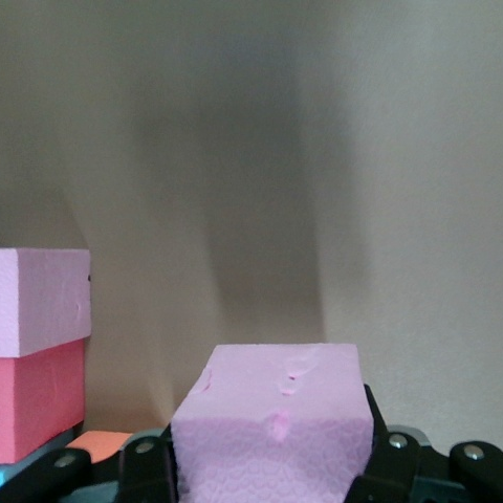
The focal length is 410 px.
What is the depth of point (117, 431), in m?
0.28
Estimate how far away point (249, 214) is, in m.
0.27
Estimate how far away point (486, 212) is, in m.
0.26
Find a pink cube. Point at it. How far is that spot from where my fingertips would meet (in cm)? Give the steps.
Where the fingertips would meet: at (282, 400), depth ≈ 16.4 cm
Pink cube: at (28, 397), depth ≈ 22.8 cm
Ahead = object depth - fingertip depth = 22.8 - 16.4 = 6.4 cm
Right of the fingertips ≈ -14.9 cm
Down from the fingertips ≈ 2.2 cm
Distance = sqrt(ahead^2 + right^2 + down^2) = sqrt(6.4^2 + (-14.9)^2 + 2.2^2) = 16.4 cm
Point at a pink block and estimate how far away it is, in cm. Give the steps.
Pixel: (272, 423)
Opposite edges: (172, 423), (372, 423)
Span in the image = 372 - 172 = 200 px
True span ≈ 5.6 cm
Depth = focal length * true span / span in the image = 410 * 5.6 / 200 = 11.5 cm
